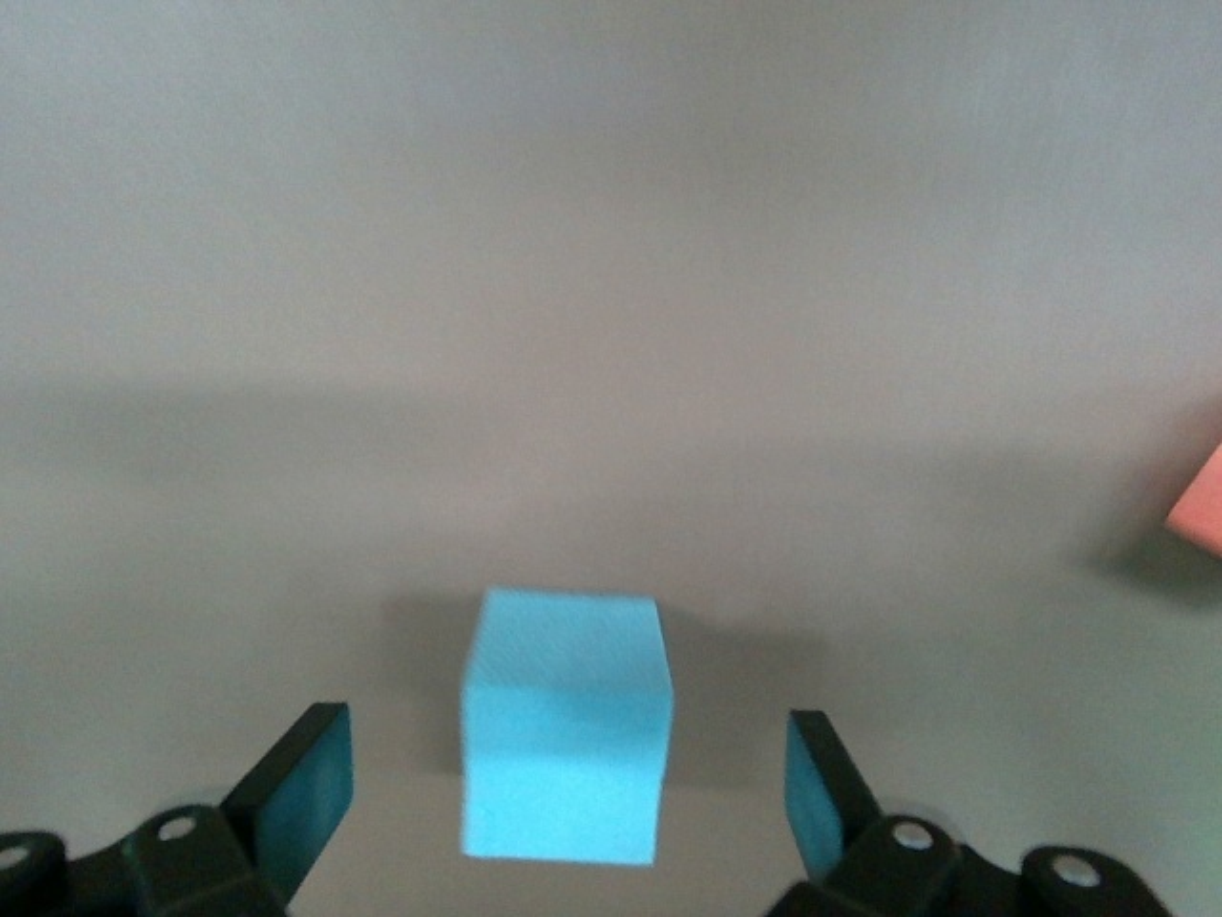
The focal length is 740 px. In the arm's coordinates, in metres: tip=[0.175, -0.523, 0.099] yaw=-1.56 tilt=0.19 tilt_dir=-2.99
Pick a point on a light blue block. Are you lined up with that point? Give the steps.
Light blue block: at (568, 725)
Going straight down, the gripper lands at: (578, 560)
Offset right in the image ≈ -0.002 m
Offset up in the image ≈ -0.020 m
Image right, in the arm's axes = (cos(yaw), sin(yaw)) = (cos(-1.56), sin(-1.56)) = (0.011, -1.000)
Image up, in the arm's axes = (-sin(yaw), cos(yaw)) = (1.000, 0.011)
Move = offset right × image right + offset up × image up = -0.002 × (0.011, -1.000) + (-0.020) × (1.000, 0.011) = (-0.020, 0.002) m
Target = tip + move = (0.175, -0.523) + (-0.020, 0.002) = (0.155, -0.521) m
Distance to move = √((-0.020)² + 0.002²) = 0.02010 m
Lined up (within 0.02 m)? 0.02010 ≥ 0.02, so no
